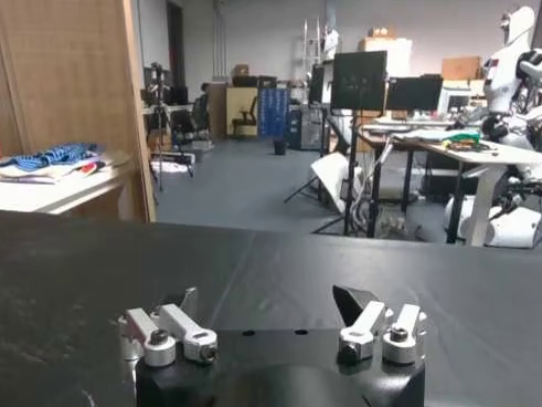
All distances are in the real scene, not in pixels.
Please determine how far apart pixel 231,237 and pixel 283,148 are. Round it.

5.5 metres

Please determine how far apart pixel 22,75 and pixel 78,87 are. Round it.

0.2 metres

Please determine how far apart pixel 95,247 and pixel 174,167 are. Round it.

4.3 metres

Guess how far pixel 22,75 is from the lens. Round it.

1.4 metres

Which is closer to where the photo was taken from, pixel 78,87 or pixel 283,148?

pixel 78,87

